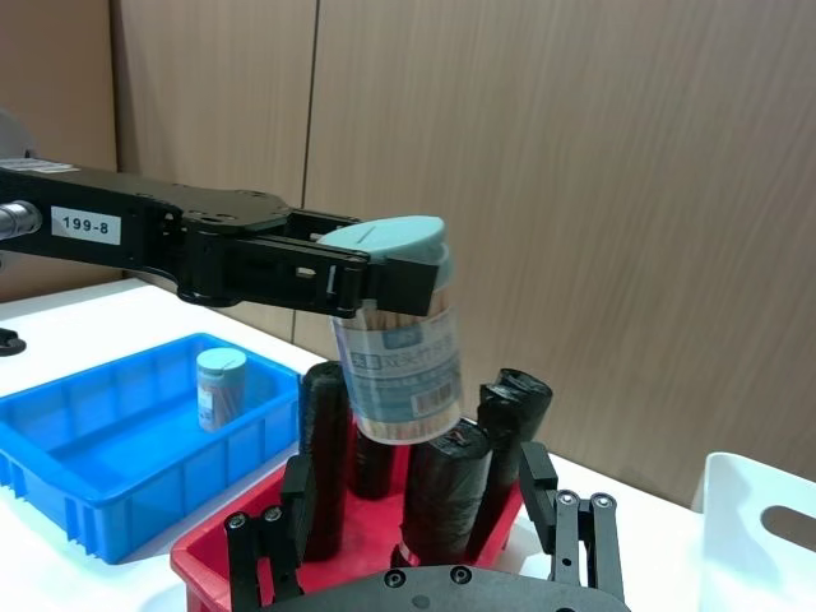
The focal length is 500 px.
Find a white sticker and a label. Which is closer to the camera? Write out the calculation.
White sticker: pixel (88, 226), depth ≈ 15.5 cm
Label: pixel (406, 375), depth ≈ 18.4 cm
Depths: 15.5 < 18.4
Closer: white sticker
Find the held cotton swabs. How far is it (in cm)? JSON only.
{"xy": [389, 320], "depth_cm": 17.5}
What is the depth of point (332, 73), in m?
0.633
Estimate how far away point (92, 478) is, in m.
0.446
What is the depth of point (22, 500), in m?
0.414
